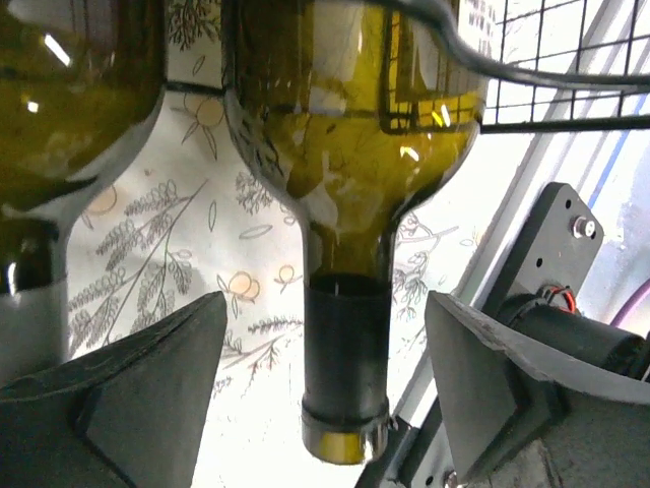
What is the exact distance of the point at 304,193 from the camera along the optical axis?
0.12m

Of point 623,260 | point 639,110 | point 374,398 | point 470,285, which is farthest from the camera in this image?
point 623,260

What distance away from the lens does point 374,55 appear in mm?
100

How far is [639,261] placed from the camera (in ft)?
1.10

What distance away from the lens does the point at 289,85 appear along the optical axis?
104 millimetres

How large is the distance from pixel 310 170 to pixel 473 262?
160mm

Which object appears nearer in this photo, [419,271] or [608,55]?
[419,271]

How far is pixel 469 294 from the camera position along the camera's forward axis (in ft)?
0.81

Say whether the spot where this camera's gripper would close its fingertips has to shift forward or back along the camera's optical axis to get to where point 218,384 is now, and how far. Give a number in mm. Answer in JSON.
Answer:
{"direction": "forward", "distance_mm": 29}

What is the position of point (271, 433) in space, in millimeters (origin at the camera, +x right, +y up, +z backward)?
(-24, -85, -196)

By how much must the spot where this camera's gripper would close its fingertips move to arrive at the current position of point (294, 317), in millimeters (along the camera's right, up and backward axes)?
(-13, -12, -42)

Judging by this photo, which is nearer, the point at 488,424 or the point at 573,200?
the point at 488,424

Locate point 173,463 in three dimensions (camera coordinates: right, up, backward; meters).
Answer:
(-0.035, -0.051, -0.101)

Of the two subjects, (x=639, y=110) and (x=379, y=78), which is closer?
(x=379, y=78)

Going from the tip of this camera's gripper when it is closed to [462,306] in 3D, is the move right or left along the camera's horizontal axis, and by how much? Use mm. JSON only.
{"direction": "right", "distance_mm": 40}

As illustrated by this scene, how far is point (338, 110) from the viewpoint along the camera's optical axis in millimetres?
104

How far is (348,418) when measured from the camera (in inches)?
5.33

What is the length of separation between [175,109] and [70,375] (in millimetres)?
102

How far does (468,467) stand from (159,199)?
12.6 centimetres

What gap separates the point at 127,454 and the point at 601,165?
0.32 metres

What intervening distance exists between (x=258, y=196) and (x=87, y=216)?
60 millimetres

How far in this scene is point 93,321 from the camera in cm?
15.0

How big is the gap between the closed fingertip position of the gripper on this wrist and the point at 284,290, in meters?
0.04

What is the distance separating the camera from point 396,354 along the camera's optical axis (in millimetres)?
226

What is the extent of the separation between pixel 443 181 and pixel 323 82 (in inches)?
1.70

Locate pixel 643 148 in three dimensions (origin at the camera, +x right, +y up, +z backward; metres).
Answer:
(0.229, 0.068, -0.309)

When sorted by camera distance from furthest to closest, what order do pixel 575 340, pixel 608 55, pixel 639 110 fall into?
pixel 639 110, pixel 608 55, pixel 575 340
